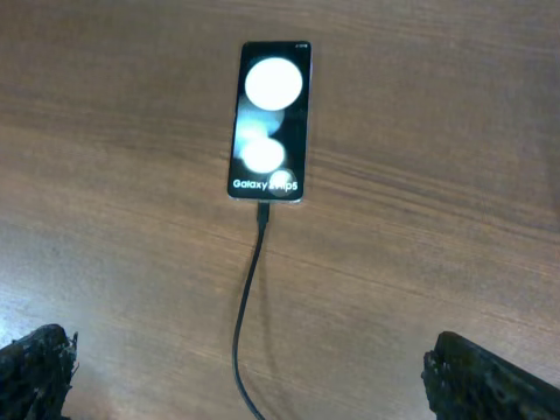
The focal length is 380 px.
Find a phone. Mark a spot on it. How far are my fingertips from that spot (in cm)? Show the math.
Where the fingertips would meet: at (252, 348), depth ~ 9.5 cm
Phone: at (271, 121), depth ~ 36.4 cm
Forward = object depth - fingertip depth = 36.4 - 9.5 = 26.9 cm
Right of the fingertips ~ 1.7 cm
Down from the fingertips ~ -11.9 cm
Distance = sqrt(forward**2 + right**2 + down**2) = sqrt(26.9**2 + 1.7**2 + (-11.9)**2) = 29.5 cm
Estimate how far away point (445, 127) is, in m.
0.348
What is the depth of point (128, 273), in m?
0.355
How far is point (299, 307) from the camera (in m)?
0.328
